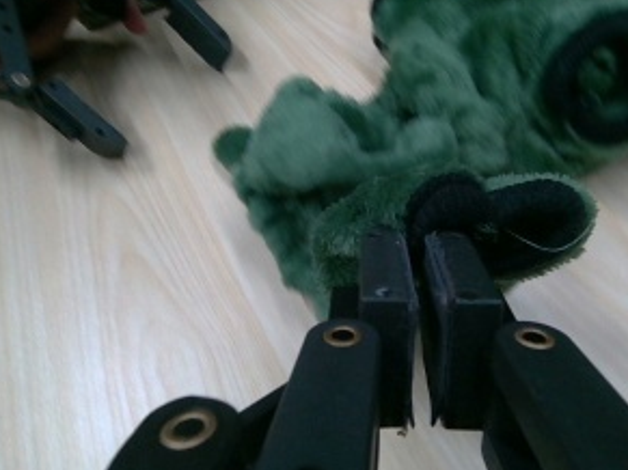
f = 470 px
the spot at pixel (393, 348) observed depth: 0.07 m
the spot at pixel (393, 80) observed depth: 0.19 m
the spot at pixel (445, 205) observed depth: 0.10 m
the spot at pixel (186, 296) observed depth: 0.19 m
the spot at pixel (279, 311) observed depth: 0.18 m
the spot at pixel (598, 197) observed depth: 0.19 m
